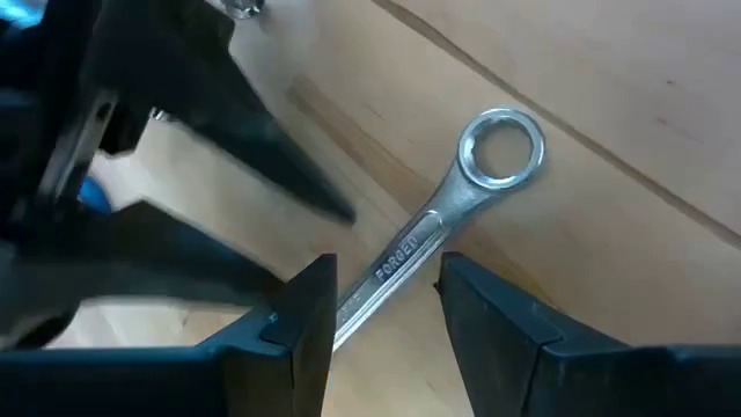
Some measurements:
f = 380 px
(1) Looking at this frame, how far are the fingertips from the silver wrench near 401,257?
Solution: 4 mm from the fingertips.
